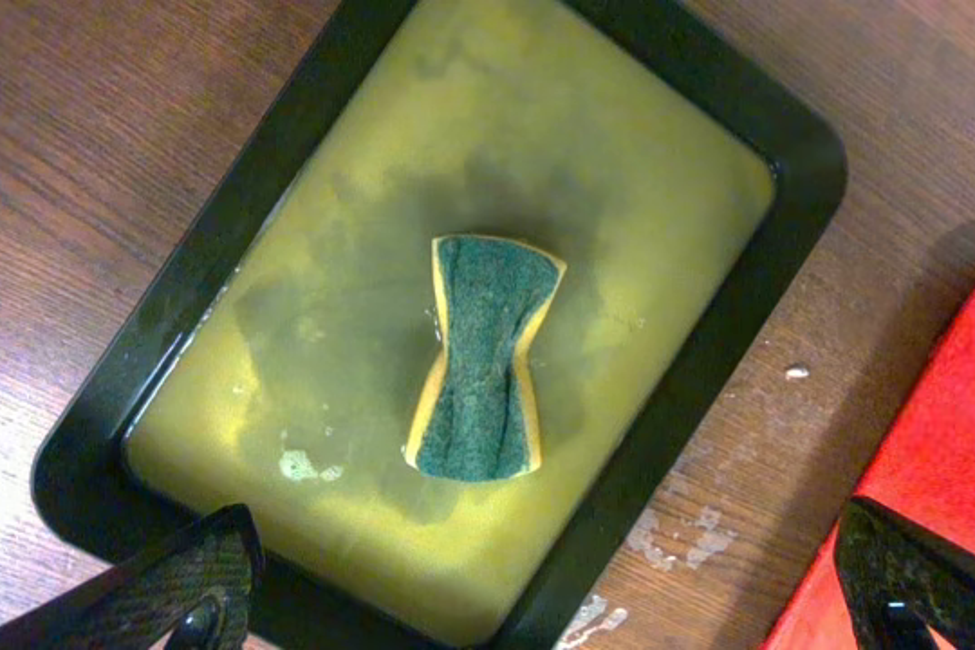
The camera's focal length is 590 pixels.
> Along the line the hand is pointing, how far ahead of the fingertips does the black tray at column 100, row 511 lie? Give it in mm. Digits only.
83
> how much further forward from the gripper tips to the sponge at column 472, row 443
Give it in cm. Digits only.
10.7
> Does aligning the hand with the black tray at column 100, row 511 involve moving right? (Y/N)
N
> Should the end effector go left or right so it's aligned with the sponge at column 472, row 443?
left
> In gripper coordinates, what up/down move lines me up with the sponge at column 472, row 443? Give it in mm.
63 down
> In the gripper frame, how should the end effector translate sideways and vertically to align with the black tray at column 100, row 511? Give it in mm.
158 left, 76 down
